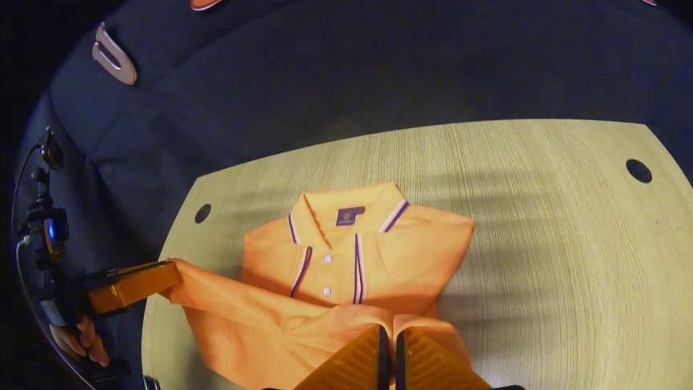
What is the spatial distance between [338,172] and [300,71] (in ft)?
0.636

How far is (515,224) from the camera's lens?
0.796 ft

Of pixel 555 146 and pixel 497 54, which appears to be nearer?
pixel 497 54

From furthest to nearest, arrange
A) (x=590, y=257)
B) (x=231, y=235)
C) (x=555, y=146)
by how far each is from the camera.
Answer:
1. (x=231, y=235)
2. (x=555, y=146)
3. (x=590, y=257)

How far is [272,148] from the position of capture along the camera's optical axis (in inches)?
20.45

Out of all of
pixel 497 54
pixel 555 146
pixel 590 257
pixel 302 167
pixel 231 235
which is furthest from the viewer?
pixel 302 167

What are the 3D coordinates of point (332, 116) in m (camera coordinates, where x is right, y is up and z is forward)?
(-0.027, 0.153, 0.424)

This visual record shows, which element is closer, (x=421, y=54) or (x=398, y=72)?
(x=421, y=54)

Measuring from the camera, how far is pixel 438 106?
36.7 centimetres

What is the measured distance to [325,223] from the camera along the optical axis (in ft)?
1.136

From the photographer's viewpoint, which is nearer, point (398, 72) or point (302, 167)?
point (398, 72)

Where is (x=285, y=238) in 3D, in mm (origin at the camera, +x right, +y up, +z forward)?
(-87, -67, 350)

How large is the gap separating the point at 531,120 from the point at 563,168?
0.135m

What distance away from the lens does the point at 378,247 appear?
283 mm

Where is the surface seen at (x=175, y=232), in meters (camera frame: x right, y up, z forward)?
(-0.417, -0.086, 0.513)

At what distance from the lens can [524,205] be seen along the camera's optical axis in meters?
0.253

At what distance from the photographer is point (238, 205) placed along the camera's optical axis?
1.528 ft

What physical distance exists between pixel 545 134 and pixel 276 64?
0.434 meters

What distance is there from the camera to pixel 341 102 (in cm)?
39.1

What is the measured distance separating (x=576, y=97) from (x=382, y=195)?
374 mm

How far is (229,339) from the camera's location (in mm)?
227

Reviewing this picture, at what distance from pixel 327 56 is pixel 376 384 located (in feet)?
1.271

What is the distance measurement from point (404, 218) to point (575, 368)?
0.916 feet
